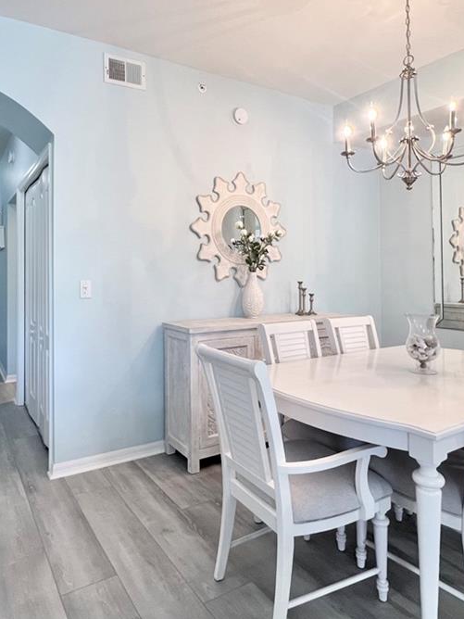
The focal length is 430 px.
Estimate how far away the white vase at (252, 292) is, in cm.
326.2
